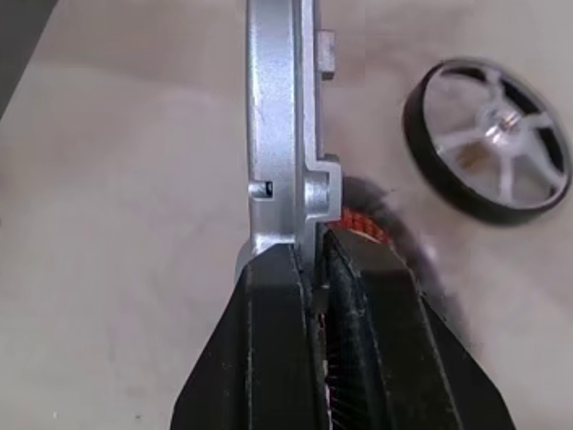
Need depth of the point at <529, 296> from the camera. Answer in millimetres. 264 millimetres
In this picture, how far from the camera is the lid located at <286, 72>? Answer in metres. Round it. 0.11 metres
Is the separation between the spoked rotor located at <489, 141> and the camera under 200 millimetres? no
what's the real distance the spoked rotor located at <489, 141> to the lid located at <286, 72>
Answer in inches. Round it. 9 inches
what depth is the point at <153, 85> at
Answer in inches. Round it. 12 inches
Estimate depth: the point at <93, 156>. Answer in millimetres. 276 millimetres
